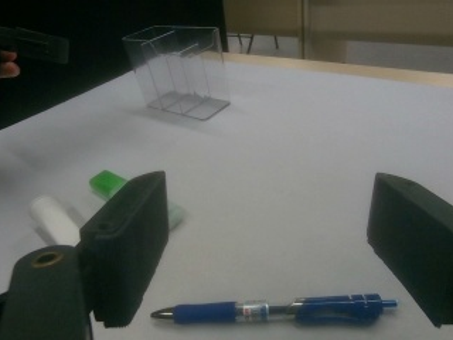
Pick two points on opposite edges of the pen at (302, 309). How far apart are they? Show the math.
Real size ≈ 13.2 cm
Endpoints: (162, 309), (382, 309)
Apparent size = 382 − 162 = 220 px
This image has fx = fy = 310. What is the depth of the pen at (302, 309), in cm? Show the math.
Distance = focal length × real size / apparent size = 310 × 13.2 / 220 = 18.6 cm
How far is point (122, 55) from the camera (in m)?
0.632
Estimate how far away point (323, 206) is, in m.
0.257
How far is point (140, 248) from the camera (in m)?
0.078
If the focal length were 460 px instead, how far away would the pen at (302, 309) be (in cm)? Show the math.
Distance = focal length × real size / apparent size = 460 × 13.2 / 220 = 27.6 cm
